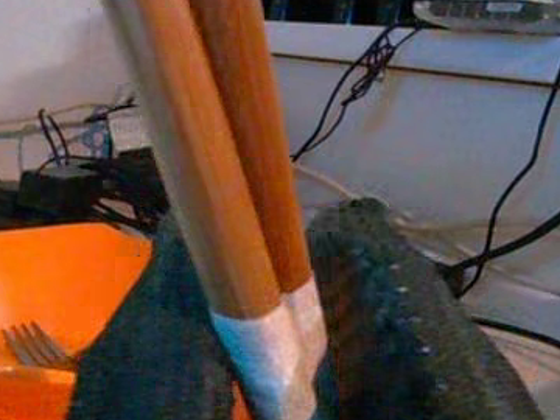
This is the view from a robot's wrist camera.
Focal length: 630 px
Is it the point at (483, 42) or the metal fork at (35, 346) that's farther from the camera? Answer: The point at (483, 42).
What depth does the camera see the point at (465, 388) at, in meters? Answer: 0.061m.
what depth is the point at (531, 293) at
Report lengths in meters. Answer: 0.497m.
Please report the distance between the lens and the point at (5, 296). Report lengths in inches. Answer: 13.5in.
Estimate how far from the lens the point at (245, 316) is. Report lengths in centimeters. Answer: 6.5cm.
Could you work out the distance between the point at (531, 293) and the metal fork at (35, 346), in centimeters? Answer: 36.3cm.
